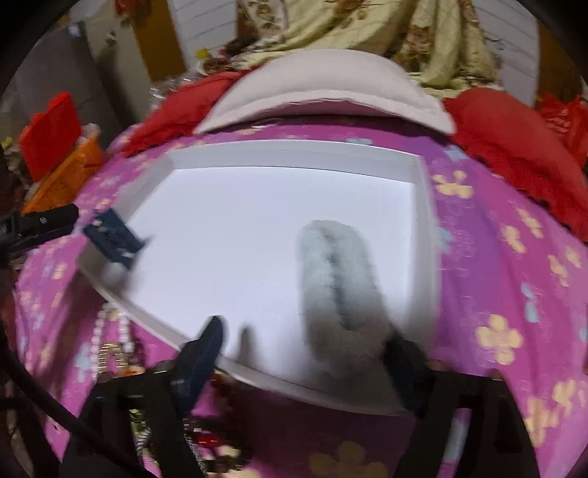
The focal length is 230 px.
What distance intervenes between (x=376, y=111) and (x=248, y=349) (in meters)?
0.329

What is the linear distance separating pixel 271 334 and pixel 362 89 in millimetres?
326

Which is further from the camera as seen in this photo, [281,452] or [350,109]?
[350,109]

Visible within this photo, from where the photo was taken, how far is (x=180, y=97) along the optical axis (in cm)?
38.1

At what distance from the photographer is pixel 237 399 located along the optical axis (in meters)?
0.117

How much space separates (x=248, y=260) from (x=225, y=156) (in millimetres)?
161

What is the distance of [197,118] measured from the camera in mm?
379

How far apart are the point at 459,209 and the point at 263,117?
332 millimetres

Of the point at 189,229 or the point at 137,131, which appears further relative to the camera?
the point at 137,131

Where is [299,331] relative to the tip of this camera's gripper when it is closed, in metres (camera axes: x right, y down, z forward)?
(0.001, 0.007, 0.008)

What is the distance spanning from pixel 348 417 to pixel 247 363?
7.0 cm

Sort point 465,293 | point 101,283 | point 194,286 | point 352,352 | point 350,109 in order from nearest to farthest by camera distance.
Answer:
point 352,352 < point 465,293 < point 194,286 < point 101,283 < point 350,109

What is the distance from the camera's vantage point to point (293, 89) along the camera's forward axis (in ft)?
0.896

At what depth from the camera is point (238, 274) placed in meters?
0.168

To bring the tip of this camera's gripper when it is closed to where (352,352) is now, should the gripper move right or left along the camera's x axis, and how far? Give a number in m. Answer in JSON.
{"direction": "right", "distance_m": 0.022}

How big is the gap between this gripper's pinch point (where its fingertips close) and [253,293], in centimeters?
4.5

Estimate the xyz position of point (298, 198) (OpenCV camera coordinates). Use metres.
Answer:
(0.002, -0.059, 0.207)

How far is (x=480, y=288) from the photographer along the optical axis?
0.426ft

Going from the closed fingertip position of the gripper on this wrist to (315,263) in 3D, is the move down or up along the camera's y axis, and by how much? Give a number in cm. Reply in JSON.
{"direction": "up", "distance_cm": 3.5}

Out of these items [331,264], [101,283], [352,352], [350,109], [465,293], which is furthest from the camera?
[350,109]

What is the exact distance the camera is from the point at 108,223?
15.8 centimetres

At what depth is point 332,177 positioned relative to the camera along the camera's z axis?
219 mm

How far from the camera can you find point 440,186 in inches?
7.74

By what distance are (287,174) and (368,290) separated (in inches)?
6.98

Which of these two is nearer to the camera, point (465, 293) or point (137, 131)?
point (465, 293)

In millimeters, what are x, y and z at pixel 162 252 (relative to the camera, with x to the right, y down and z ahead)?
(-131, -9, 196)

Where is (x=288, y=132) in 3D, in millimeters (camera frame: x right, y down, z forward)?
(-12, -198, 307)
